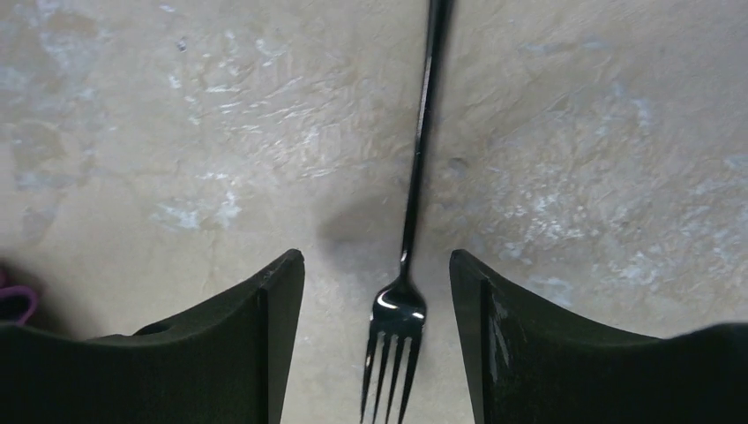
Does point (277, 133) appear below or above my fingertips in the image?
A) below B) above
B)
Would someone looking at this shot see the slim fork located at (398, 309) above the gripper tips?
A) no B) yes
A)
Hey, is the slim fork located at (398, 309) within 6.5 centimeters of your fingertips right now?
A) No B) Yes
B)
